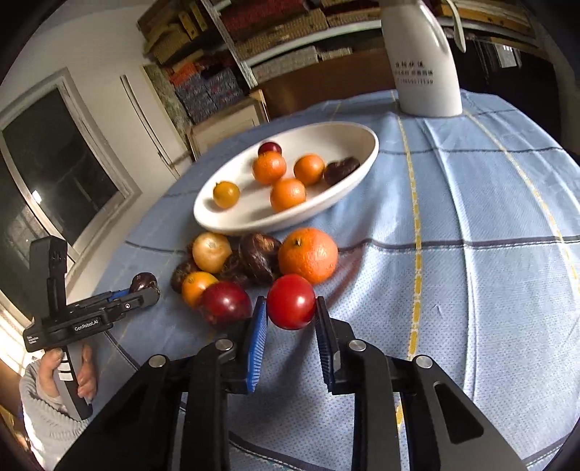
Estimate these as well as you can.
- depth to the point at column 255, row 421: 110mm
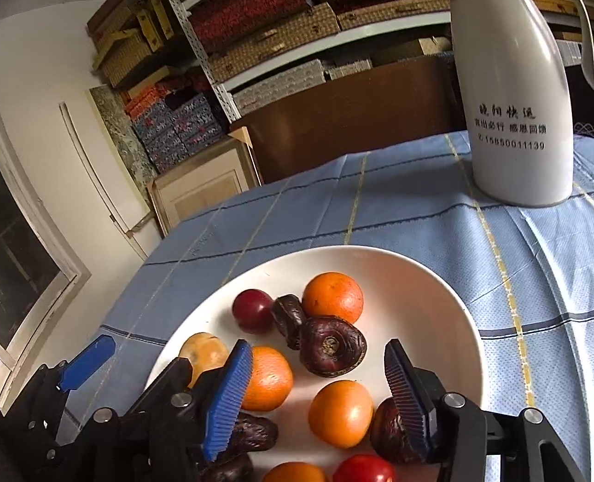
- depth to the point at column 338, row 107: 997mm
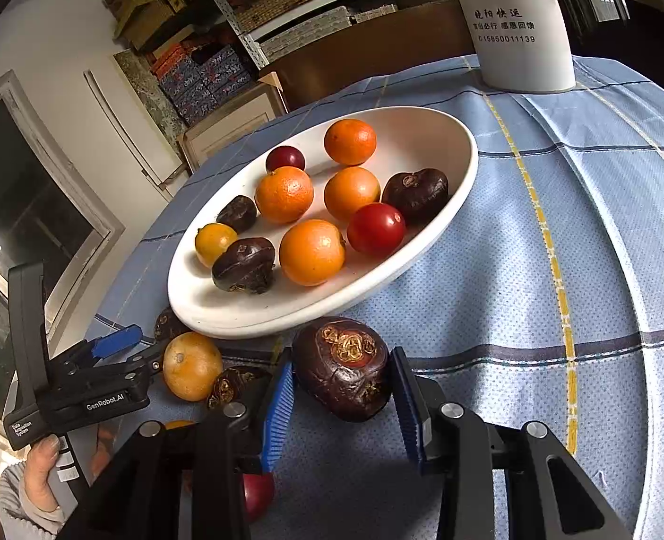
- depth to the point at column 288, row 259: 154mm
